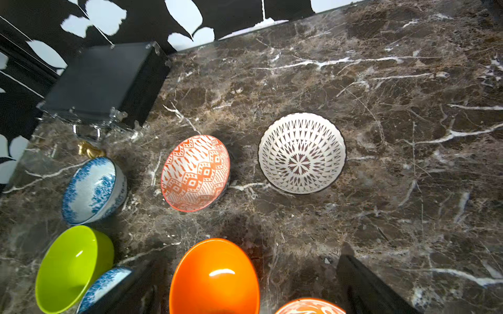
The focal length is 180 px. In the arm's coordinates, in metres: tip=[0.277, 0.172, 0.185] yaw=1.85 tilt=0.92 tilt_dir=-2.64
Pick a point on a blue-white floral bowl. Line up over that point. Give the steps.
Blue-white floral bowl: at (97, 190)
Going straight down, the gripper lands at: (284, 252)
Offset right in the picture ≈ -0.368 m
Offset up in the picture ≈ 0.102 m
Picture right, in the arm's axes = (cos(yaw), sin(yaw)) = (cos(1.85), sin(1.85)) = (-0.276, 0.961)
Picture up, in the arm's axes = (-sin(yaw), cos(yaw)) = (-0.961, -0.276)
Move = offset right × picture right + offset up × picture up = -0.368 × (-0.276, 0.961) + 0.102 × (-0.961, -0.276) = (0.004, -0.382) m
Target = tip + move = (0.277, 0.172) + (0.004, -0.382) = (0.281, -0.210) m
Length of the move = √(0.004² + (-0.382)²) = 0.382 m
Lined up before the move (within 0.02 m)? 0.382 ≥ 0.02, so no
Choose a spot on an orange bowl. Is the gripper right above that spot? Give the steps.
Orange bowl: at (215, 281)
Going straight down, the gripper lands at: (284, 252)
Offset right in the picture ≈ -0.095 m
Offset up in the picture ≈ -0.035 m
Picture right, in the arm's axes = (cos(yaw), sin(yaw)) = (cos(1.85), sin(1.85)) = (-0.276, 0.961)
Picture up, in the arm's axes = (-sin(yaw), cos(yaw)) = (-0.961, -0.276)
Move = offset right × picture right + offset up × picture up = -0.095 × (-0.276, 0.961) + (-0.035) × (-0.961, -0.276) = (0.060, -0.082) m
Target = tip + move = (0.277, 0.172) + (0.060, -0.082) = (0.337, 0.090) m
Length of the move = √(0.060² + (-0.082)²) = 0.102 m
Lined up (within 0.02 m)? 0.102 ≥ 0.02, so no
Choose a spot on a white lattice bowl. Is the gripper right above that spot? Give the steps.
White lattice bowl: at (301, 147)
Going straight down, the gripper lands at: (284, 252)
Offset right in the picture ≈ 0.040 m
Offset up in the picture ≈ 0.144 m
Picture right, in the arm's axes = (cos(yaw), sin(yaw)) = (cos(1.85), sin(1.85)) = (-0.276, 0.961)
Picture up, in the arm's axes = (-sin(yaw), cos(yaw)) = (-0.961, -0.276)
Move = offset right × picture right + offset up × picture up = 0.040 × (-0.276, 0.961) + 0.144 × (-0.961, -0.276) = (-0.149, -0.001) m
Target = tip + move = (0.277, 0.172) + (-0.149, -0.001) = (0.128, 0.171) m
Length of the move = √((-0.149)² + (-0.001)²) = 0.149 m
Lined up (within 0.02 m)? 0.149 ≥ 0.02, so no
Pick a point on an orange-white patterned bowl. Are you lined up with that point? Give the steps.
Orange-white patterned bowl: at (194, 178)
Going straight down, the gripper lands at: (284, 252)
Offset right in the picture ≈ -0.148 m
Offset up in the picture ≈ 0.110 m
Picture right, in the arm's axes = (cos(yaw), sin(yaw)) = (cos(1.85), sin(1.85)) = (-0.276, 0.961)
Picture up, in the arm's axes = (-sin(yaw), cos(yaw)) = (-0.961, -0.276)
Move = offset right × picture right + offset up × picture up = -0.148 × (-0.276, 0.961) + 0.110 × (-0.961, -0.276) = (-0.065, -0.173) m
Target = tip + move = (0.277, 0.172) + (-0.065, -0.173) = (0.212, -0.001) m
Length of the move = √((-0.065)² + (-0.173)²) = 0.185 m
Lined up (within 0.02 m)? 0.185 ≥ 0.02, so no
